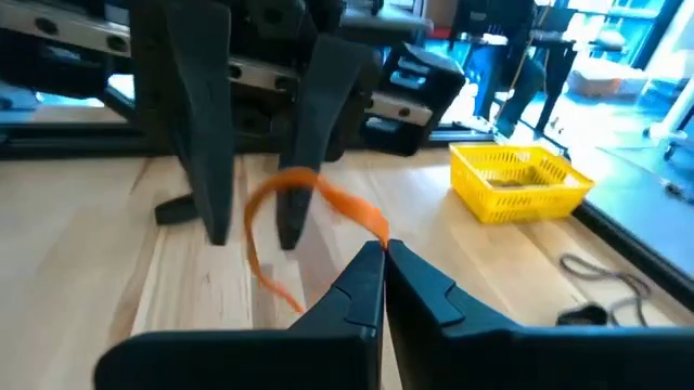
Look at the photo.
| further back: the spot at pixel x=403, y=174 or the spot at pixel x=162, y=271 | spot at pixel x=403, y=174 |
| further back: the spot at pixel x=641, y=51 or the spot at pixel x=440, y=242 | spot at pixel x=641, y=51 |
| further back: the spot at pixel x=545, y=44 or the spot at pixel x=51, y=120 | spot at pixel x=545, y=44 |
